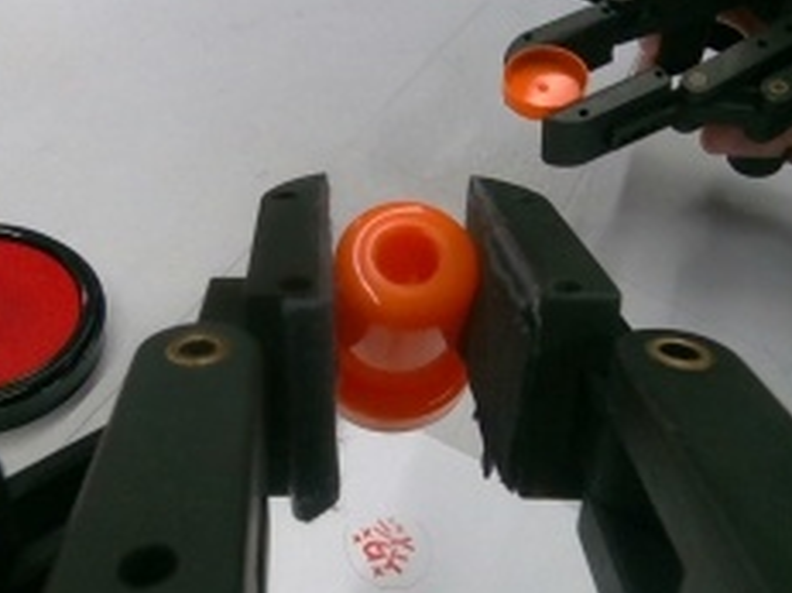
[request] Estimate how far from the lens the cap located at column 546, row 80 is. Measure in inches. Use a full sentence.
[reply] The cap located at column 546, row 80 lies at roughly 9.2 in from the camera.
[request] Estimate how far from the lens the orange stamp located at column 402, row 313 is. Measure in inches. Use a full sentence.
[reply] The orange stamp located at column 402, row 313 lies at roughly 3.9 in from the camera.
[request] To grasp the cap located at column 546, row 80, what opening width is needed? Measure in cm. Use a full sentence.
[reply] Edge to edge, the cap located at column 546, row 80 spans 2.8 cm.
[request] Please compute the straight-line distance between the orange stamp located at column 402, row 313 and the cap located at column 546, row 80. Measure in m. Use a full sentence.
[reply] The real-world distance between the orange stamp located at column 402, row 313 and the cap located at column 546, row 80 is approximately 0.165 m.
